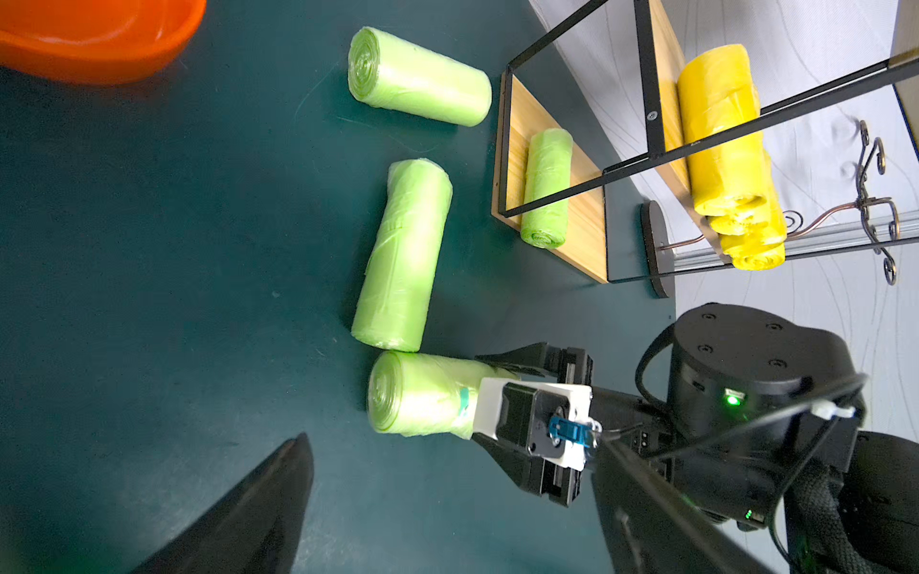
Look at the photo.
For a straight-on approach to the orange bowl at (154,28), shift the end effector 15.5 cm left and 12.1 cm up.
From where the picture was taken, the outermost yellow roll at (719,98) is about 27.1 cm away.
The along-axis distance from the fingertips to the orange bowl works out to 14.0 cm.
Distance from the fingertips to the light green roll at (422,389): 13.0 cm.
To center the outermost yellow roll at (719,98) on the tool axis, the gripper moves 22.4 cm right and 9.2 cm up.
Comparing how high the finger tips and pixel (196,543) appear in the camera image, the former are higher.
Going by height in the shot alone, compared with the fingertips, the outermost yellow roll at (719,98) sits higher.
